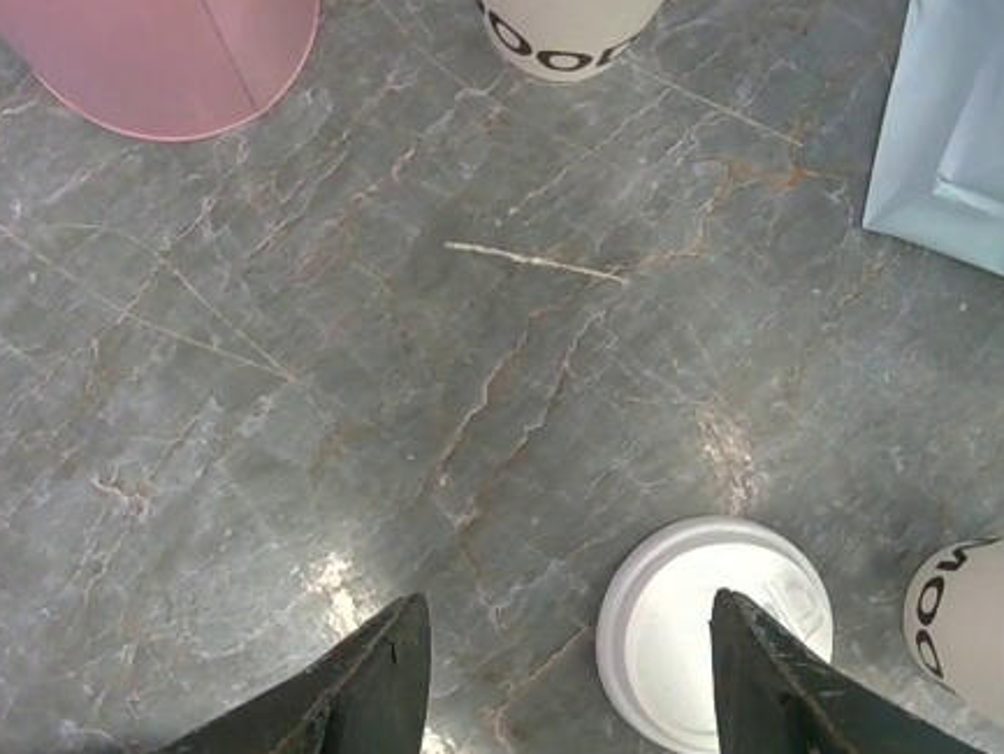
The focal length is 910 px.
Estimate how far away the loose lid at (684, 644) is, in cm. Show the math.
Real size: about 8.9 cm
Opposite edges: (615, 706), (796, 547)
Apparent size = sqrt((796 - 615)^2 + (706 - 547)^2) = 241 px
Distance from the camera = focal length * real size / apparent size = 910 * 8.9 / 241 = 33.6 cm
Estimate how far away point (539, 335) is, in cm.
34.1
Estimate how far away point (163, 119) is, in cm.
30.4
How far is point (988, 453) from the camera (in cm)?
37.0
